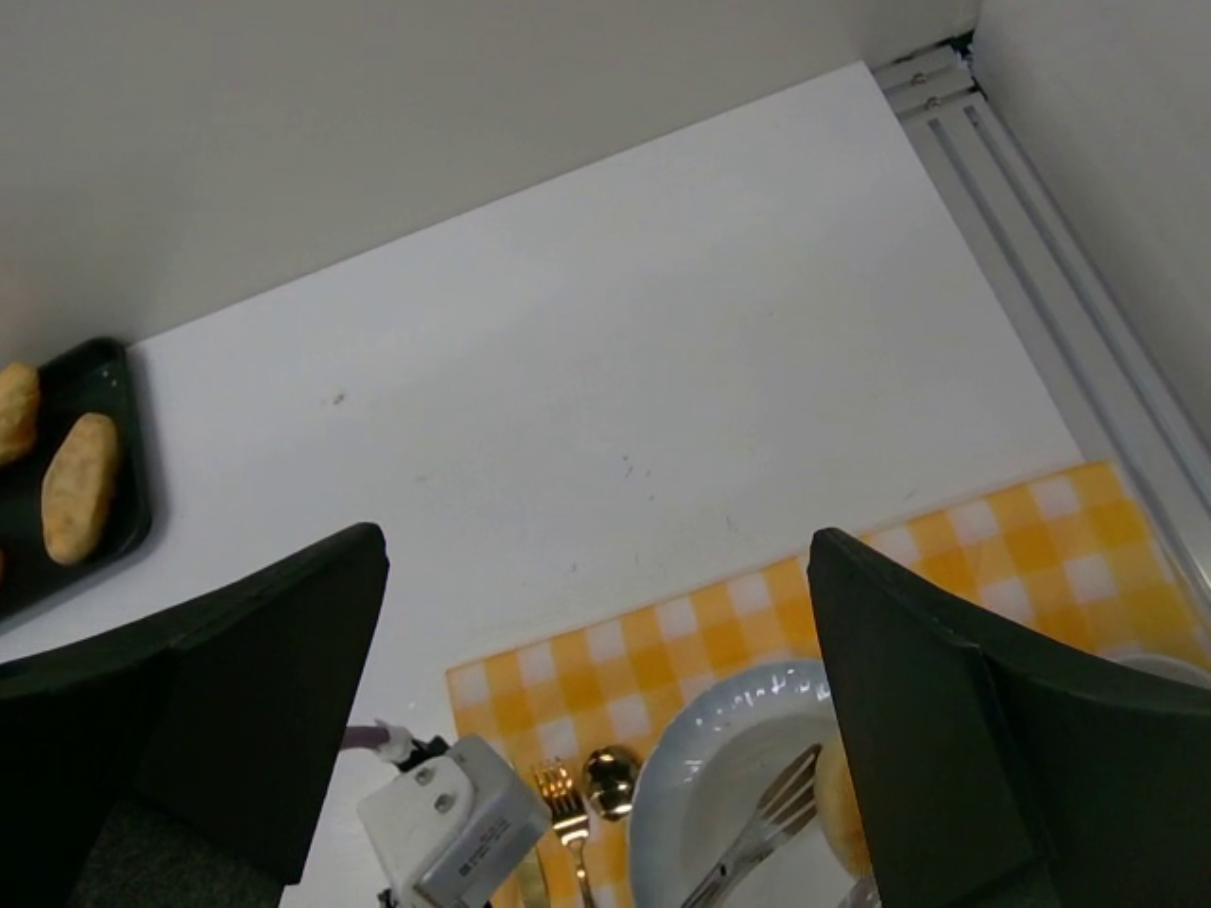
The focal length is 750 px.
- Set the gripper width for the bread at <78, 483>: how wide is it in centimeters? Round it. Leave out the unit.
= 6
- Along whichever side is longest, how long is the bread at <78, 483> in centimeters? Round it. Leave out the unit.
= 13
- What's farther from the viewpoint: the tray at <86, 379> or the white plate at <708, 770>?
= tray
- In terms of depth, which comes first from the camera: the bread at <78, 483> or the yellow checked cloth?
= yellow checked cloth
